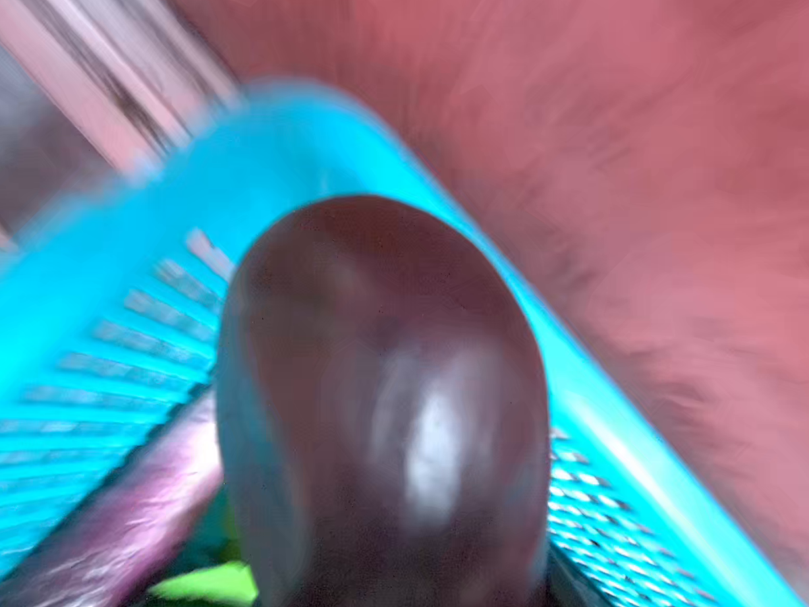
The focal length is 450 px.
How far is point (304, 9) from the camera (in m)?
0.144
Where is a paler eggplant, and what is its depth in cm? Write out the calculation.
Position in the image: (95, 538)
Edge pixels: (53, 531), (127, 599)
Apparent span = √((127 - 53)² + (599 - 531)²) = 100 px
True span ≈ 3.7 cm
Distance = focal length × true span / apparent span = 450 × 3.7 / 100 = 16.6 cm
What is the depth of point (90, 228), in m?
0.111
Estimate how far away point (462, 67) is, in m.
0.106
